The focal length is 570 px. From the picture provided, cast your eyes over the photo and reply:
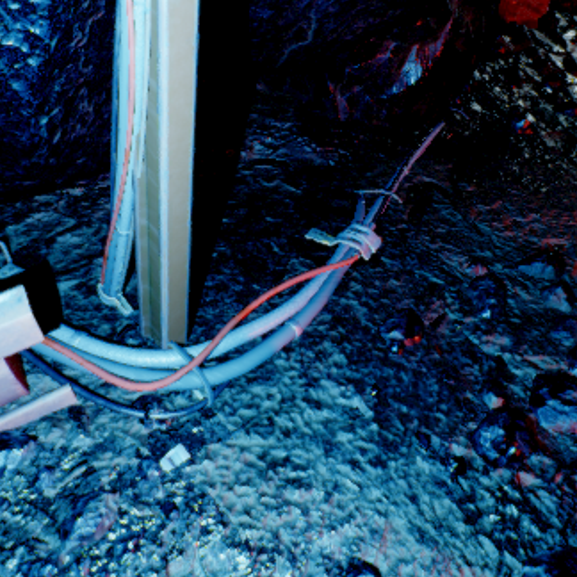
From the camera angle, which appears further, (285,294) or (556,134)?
(556,134)

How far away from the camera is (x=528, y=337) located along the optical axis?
2821 millimetres

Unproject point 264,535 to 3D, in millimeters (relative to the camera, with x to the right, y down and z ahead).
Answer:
(-76, 810, 2161)

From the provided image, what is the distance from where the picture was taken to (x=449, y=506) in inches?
88.9

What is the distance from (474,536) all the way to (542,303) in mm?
1307

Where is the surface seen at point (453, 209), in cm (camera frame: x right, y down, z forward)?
(103, -51, 349)

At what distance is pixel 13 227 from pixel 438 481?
7.97 feet

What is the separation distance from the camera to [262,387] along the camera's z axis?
2.54m

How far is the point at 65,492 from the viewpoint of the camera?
2.22 meters

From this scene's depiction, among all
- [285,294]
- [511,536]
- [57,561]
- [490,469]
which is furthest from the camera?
[285,294]

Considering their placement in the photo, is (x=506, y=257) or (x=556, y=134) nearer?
(x=506, y=257)

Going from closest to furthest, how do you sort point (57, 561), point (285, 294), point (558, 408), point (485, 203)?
1. point (57, 561)
2. point (558, 408)
3. point (285, 294)
4. point (485, 203)

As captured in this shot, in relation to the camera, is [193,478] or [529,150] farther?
[529,150]

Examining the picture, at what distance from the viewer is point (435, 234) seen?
3319 millimetres

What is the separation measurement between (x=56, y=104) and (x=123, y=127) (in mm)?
764

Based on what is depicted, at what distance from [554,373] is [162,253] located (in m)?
1.83

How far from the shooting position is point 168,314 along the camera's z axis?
93.6 inches

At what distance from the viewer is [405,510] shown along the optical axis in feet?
7.34

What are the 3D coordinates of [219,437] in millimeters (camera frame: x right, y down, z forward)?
(-261, 547, 2388)

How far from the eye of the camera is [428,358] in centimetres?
270

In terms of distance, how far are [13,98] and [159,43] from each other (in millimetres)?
1101

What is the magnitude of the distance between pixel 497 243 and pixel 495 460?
140 centimetres

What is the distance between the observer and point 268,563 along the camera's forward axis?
2106 mm
